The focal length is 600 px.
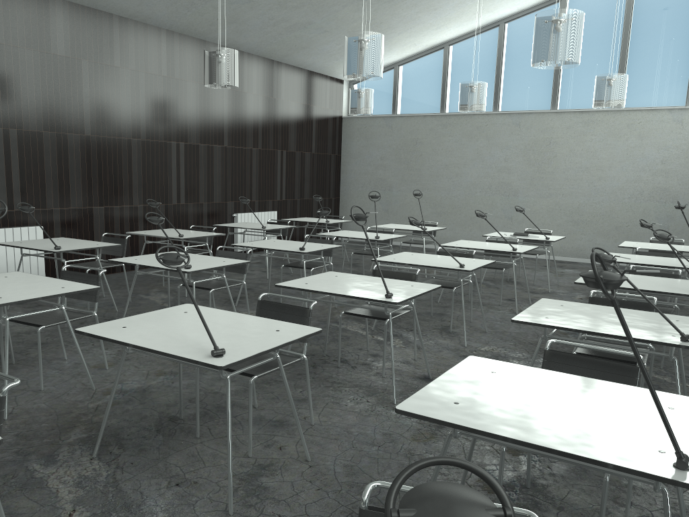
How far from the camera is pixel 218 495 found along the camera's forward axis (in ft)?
8.52

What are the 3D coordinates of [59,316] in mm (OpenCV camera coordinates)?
(-1870, 377, 3915)

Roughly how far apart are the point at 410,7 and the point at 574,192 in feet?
13.4

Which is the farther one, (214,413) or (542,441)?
(214,413)

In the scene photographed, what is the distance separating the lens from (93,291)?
158 inches

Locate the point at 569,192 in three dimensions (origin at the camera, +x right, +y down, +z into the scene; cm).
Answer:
(382, -111, 1012)

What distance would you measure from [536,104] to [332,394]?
836cm

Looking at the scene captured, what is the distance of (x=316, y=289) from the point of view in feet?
12.4

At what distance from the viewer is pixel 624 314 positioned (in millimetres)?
3321

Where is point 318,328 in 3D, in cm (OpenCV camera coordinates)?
(-12, 33, 283)

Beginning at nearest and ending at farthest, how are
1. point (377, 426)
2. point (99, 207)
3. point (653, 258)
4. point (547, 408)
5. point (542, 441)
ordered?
point (542, 441)
point (547, 408)
point (377, 426)
point (653, 258)
point (99, 207)

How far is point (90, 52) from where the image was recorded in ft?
23.7

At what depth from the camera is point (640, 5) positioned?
957 centimetres

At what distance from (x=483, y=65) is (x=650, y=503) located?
31.4 ft

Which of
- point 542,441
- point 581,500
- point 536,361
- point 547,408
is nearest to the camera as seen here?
point 542,441

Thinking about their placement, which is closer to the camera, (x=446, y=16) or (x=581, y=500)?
(x=581, y=500)

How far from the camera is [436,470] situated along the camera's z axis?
2030 mm

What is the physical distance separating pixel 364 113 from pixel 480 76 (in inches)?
136

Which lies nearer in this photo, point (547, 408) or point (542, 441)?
point (542, 441)

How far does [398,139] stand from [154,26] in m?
5.18

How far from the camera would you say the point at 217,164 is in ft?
30.4

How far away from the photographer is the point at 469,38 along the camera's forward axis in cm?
1102

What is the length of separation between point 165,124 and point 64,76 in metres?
1.56
